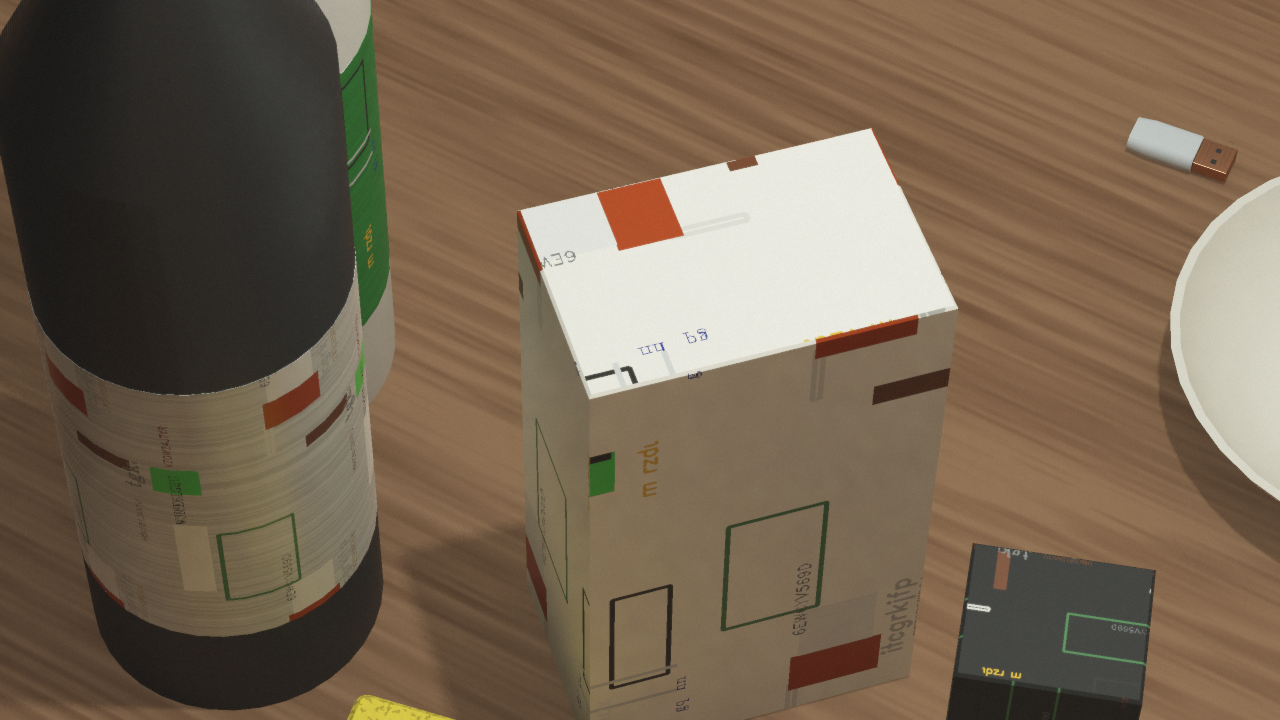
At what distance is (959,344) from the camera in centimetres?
111.7

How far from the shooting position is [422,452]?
1089 millimetres

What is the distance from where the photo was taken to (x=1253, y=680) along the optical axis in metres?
1.04

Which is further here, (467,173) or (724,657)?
(467,173)

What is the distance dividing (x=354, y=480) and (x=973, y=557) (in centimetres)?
21.3

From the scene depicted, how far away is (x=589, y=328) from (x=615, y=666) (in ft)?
0.43

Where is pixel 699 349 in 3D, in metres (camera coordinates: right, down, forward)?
(0.015, -0.003, 0.890)

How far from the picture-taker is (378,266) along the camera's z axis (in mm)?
1063

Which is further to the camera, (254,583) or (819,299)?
(254,583)

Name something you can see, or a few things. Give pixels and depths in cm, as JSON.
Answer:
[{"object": "plug", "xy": [1181, 149], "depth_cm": 115.9}]

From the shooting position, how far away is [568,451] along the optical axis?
929 millimetres

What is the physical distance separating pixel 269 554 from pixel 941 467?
23.0 centimetres

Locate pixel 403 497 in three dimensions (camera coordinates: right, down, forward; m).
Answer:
(-0.073, 0.043, 1.078)

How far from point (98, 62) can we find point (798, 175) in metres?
0.20

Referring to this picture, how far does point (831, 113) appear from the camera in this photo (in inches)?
46.36

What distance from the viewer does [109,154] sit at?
842 mm

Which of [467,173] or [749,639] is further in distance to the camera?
[467,173]

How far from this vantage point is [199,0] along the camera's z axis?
83.0 centimetres
